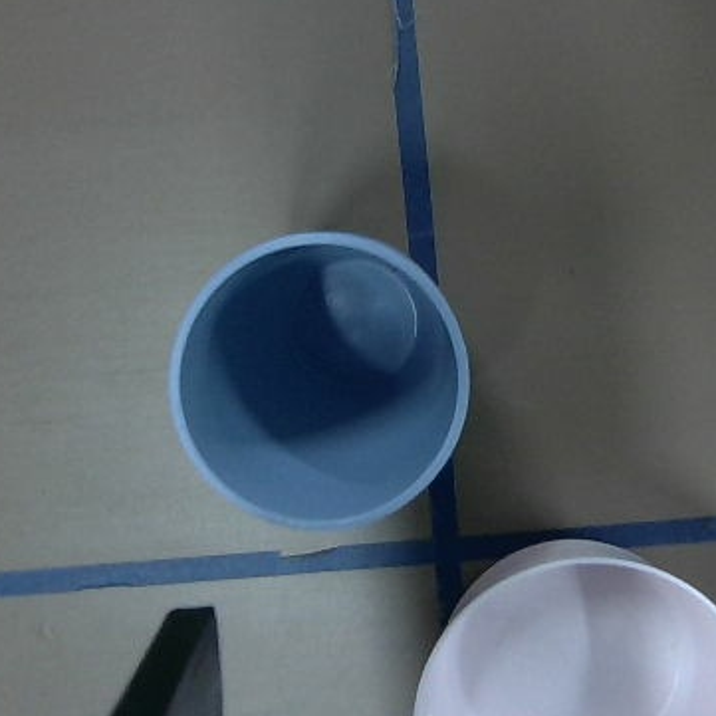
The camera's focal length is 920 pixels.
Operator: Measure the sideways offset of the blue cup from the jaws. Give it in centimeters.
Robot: Estimate: 4.9 centimetres to the left.
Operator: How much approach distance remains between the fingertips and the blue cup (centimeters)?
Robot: 17.8 centimetres.
